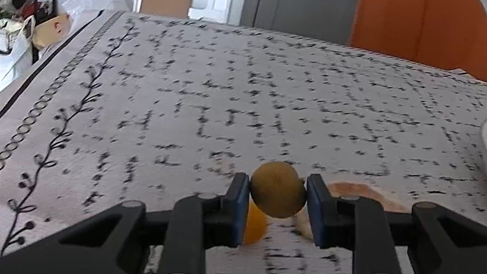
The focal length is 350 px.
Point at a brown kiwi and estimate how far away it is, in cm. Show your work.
Location: (277, 189)
Edges: (274, 161), (282, 218)
Size in the image = √((282 − 274)² + (218 − 161)²) = 58 px
Actual size ≈ 2.3 cm
Distance = focal length × actual size ÷ size in the image = 350 × 2.3 ÷ 58 = 13.9 cm
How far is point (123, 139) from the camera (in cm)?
23.3
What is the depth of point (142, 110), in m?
0.268
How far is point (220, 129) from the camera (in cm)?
27.0
